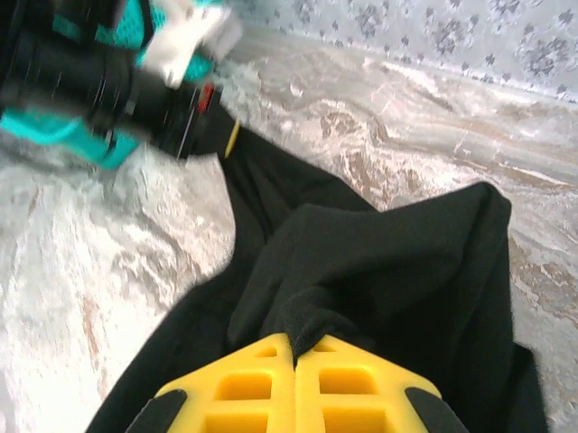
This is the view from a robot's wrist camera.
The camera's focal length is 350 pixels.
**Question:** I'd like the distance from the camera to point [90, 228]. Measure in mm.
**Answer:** About 447 millimeters.

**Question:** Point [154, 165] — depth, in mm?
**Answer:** About 483 millimeters.

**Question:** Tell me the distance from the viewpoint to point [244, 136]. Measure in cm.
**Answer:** About 39.5 centimeters.

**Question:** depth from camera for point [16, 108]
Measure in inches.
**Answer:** About 8.3 inches.

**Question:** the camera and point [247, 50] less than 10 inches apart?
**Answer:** No.

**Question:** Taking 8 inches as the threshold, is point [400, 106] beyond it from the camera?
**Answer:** Yes.

